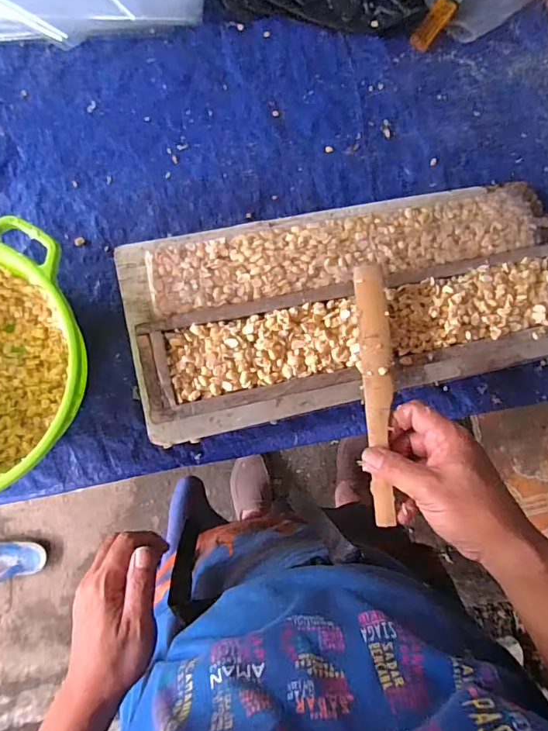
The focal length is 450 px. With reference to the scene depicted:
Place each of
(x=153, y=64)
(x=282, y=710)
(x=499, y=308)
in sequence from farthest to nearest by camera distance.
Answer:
(x=153, y=64) > (x=499, y=308) > (x=282, y=710)

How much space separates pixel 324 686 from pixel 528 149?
0.557m

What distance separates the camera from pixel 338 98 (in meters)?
0.487

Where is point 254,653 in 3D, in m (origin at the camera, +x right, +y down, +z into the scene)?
(-0.012, 0.187, 0.303)

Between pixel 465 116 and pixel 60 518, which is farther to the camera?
pixel 60 518

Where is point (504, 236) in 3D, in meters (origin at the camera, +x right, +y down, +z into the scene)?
(0.225, -0.126, 0.431)

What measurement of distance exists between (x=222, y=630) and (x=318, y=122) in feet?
1.598

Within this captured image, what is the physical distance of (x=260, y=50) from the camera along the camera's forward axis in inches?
18.90

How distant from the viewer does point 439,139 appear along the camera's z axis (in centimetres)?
49.6

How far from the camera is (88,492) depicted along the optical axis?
4.145 ft

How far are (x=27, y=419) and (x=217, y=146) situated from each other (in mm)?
328

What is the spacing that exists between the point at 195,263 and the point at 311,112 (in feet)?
0.760

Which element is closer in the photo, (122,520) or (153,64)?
(153,64)

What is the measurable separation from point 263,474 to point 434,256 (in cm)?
94.2

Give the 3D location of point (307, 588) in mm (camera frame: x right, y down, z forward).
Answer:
(26, 170, 353)

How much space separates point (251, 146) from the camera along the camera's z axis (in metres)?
0.471

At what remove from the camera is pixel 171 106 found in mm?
465

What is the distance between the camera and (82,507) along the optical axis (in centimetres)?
126.1

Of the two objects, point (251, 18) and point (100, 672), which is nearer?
point (100, 672)

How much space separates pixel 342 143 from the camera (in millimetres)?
481

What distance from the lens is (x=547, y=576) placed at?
0.307 m

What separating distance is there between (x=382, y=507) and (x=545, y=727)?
169 millimetres

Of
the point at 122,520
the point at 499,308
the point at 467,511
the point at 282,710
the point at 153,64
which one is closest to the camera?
the point at 282,710
